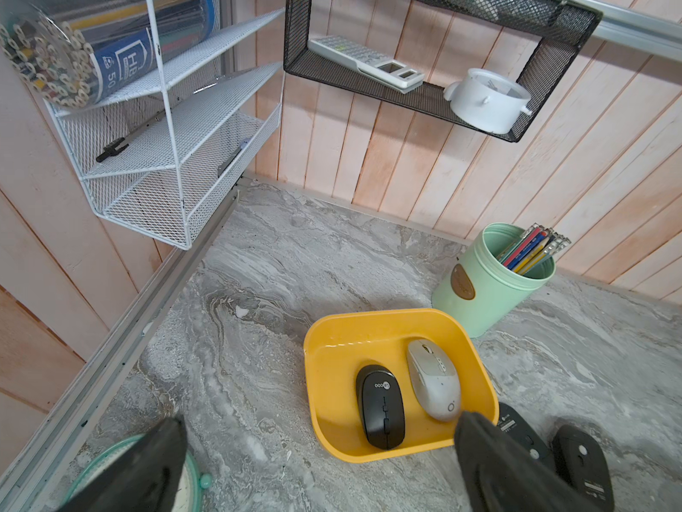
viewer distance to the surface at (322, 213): 60.0 cm
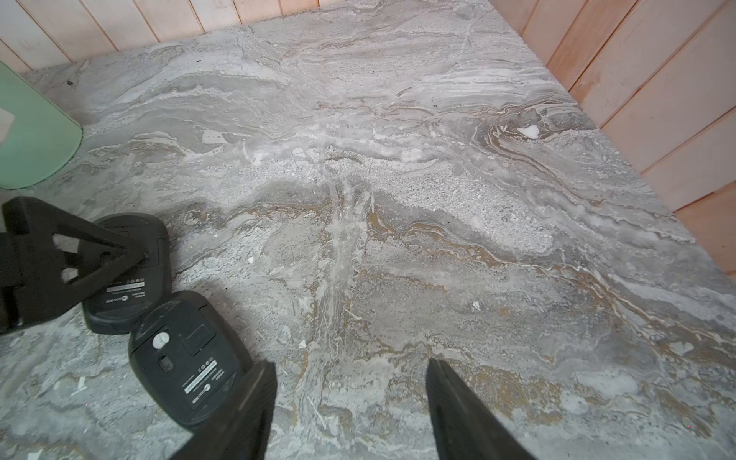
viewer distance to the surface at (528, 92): 30.9 cm
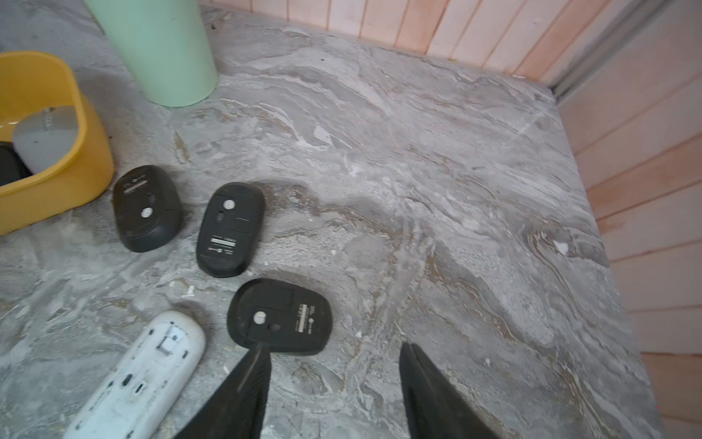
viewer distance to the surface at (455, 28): 45.9 cm
